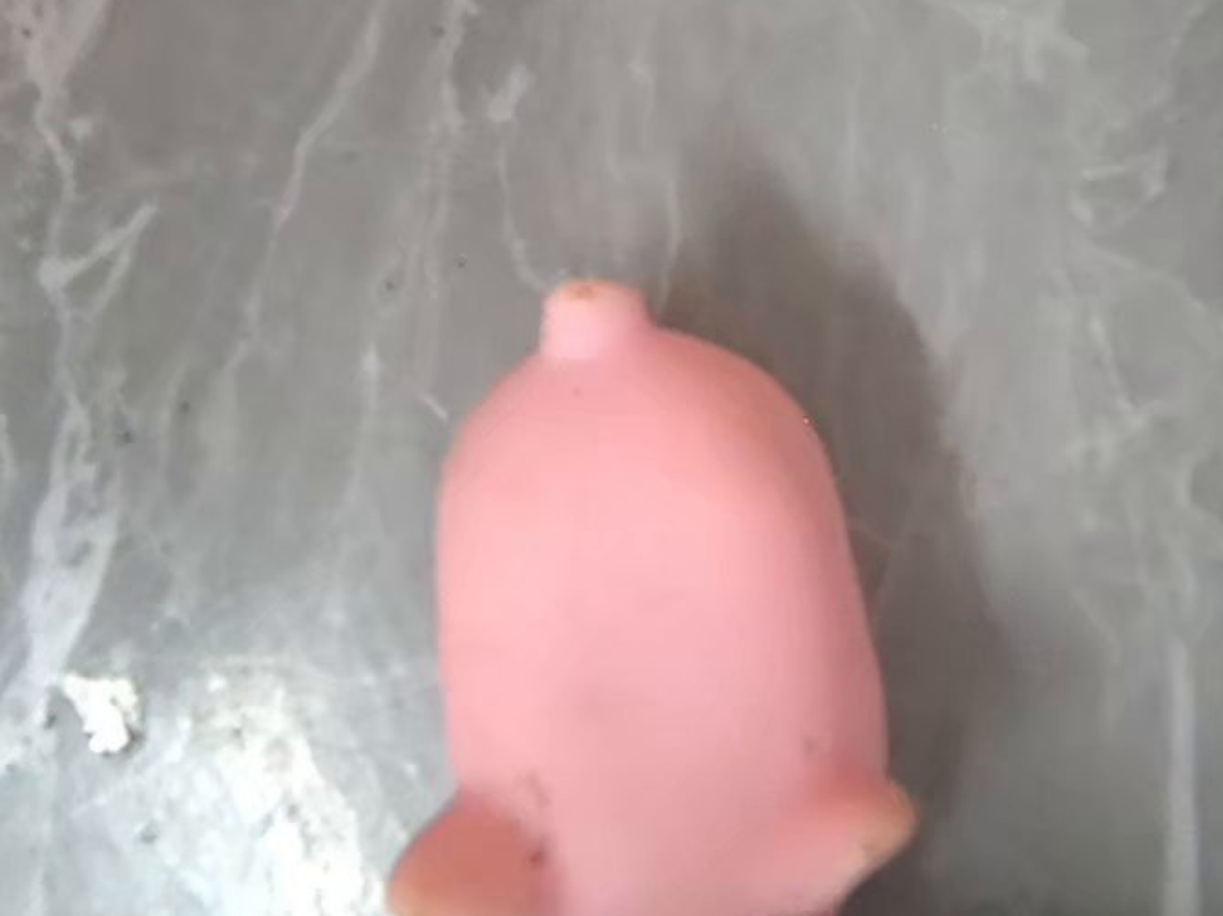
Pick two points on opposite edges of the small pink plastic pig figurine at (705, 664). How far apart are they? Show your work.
True span ≈ 3.2 cm
Edge pixels: (439, 630), (881, 687)
Span in the image = √((881 - 439)² + (687 - 630)²) = 446 px
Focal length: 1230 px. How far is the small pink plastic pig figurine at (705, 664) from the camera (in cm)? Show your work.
Distance = focal length · true span / span in the image = 1230 · 3.2 / 446 = 8.8 cm
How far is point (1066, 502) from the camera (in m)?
0.10
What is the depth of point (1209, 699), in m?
0.10
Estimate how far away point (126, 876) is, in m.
0.11
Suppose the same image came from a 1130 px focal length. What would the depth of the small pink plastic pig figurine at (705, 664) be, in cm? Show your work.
Distance = focal length · true span / span in the image = 1130 · 3.2 / 446 = 8.1 cm
